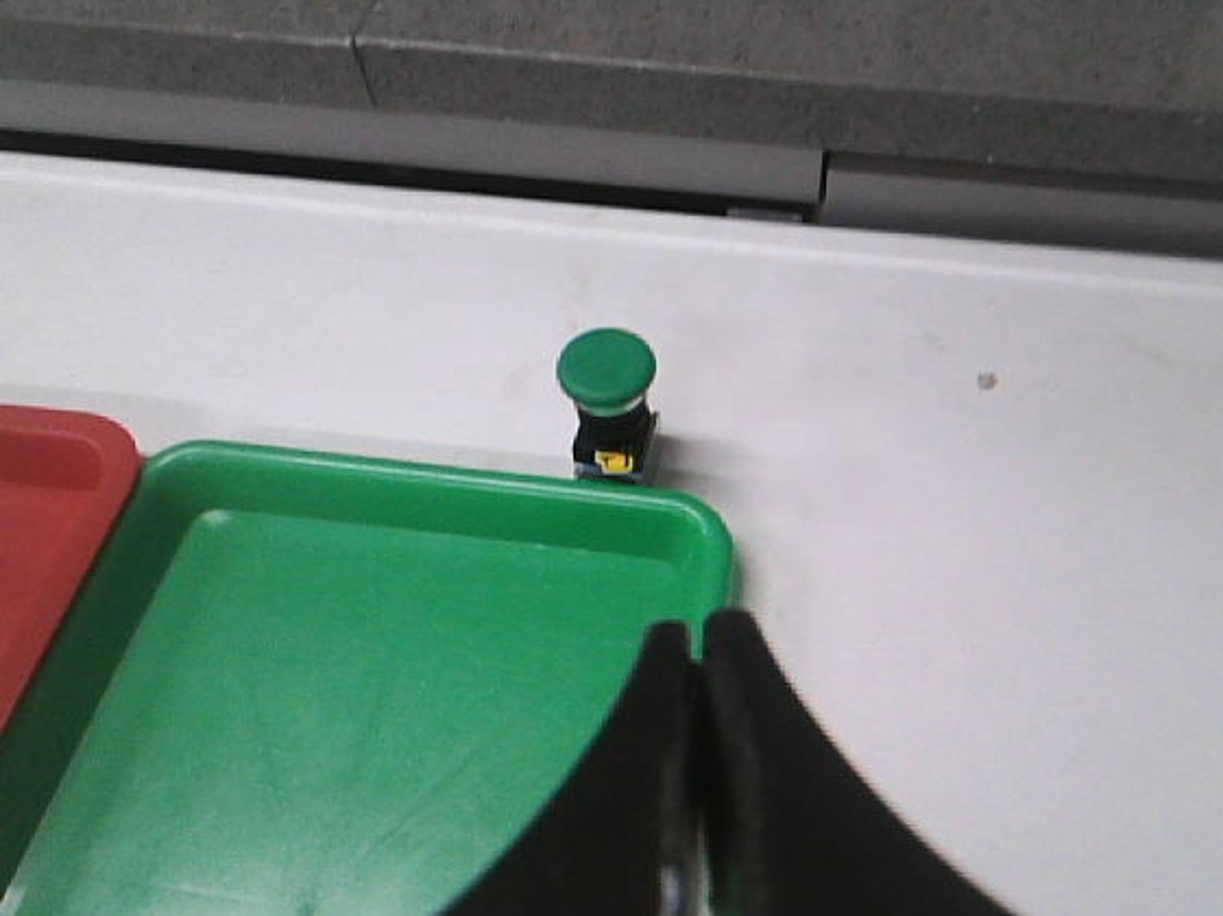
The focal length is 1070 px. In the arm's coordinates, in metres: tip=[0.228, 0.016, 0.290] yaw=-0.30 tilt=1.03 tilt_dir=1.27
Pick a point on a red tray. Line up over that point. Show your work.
Red tray: pixel (70, 465)
Going straight down, the gripper lands: below the picture
Gap right in the picture ≈ -0.271 m
Gap up in the picture ≈ 0.220 m
Picture right, in the arm's axes = (cos(yaw), sin(yaw)) = (cos(-0.30), sin(-0.30)) = (0.955, -0.296)
Picture up, in the arm's axes = (-sin(yaw), cos(yaw)) = (0.296, 0.955)
Move = gap right × picture right + gap up × picture up = -0.271 × (0.955, -0.296) + 0.220 × (0.296, 0.955) = (-0.194, 0.290) m
Goal = tip + move = (0.228, 0.016) + (-0.194, 0.290) = (0.034, 0.306) m
Length of the move = √((-0.194)² + 0.290²) = 0.349 m
Already lined up (within 0.02 m)? 0.349 ≥ 0.02, so no
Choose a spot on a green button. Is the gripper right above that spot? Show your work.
Green button: pixel (607, 365)
Going straight down, the gripper lands: below the picture
Gap right in the picture ≈ -0.039 m
Gap up in the picture ≈ 0.220 m
Picture right, in the arm's axes = (cos(yaw), sin(yaw)) = (cos(-0.30), sin(-0.30)) = (0.955, -0.296)
Picture up, in the arm's axes = (-sin(yaw), cos(yaw)) = (0.296, 0.955)
Move = gap right × picture right + gap up × picture up = -0.039 × (0.955, -0.296) + 0.220 × (0.296, 0.955) = (0.028, 0.222) m
Goal = tip + move = (0.228, 0.016) + (0.028, 0.222) = (0.256, 0.238) m
Length of the move = √(0.028² + 0.222²) = 0.224 m
Lined up (within 0.02 m)? 0.224 ≥ 0.02, so no
